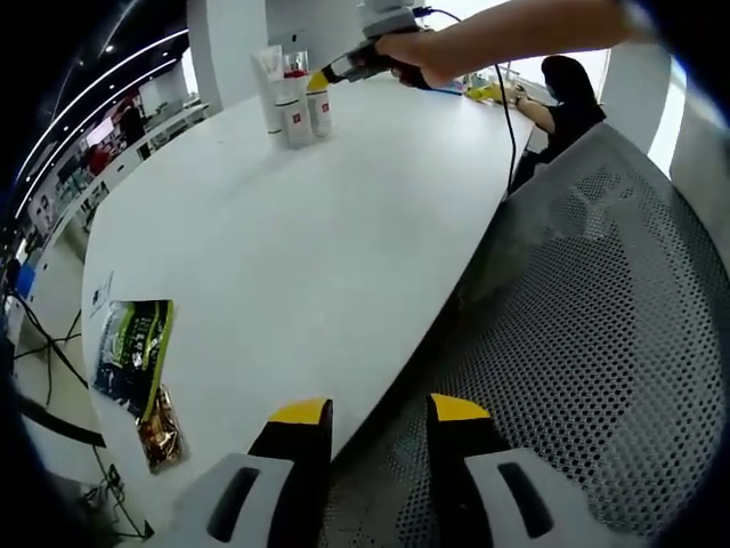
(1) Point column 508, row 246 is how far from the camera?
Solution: Relative to the camera, point column 508, row 246 sits at a depth of 19.6 centimeters.
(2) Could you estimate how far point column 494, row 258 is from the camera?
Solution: The range from the camera to point column 494, row 258 is 20.0 centimeters.
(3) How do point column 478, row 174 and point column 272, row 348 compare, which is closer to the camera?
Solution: Of point column 478, row 174 and point column 272, row 348, the camera is closer to point column 272, row 348.
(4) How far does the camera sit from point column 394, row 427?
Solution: In this image, the depth of point column 394, row 427 is roughly 12.8 centimeters.
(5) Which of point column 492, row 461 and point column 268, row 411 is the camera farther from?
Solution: Checking point column 492, row 461 against point column 268, row 411, the farther from the camera turns out to be point column 268, row 411.
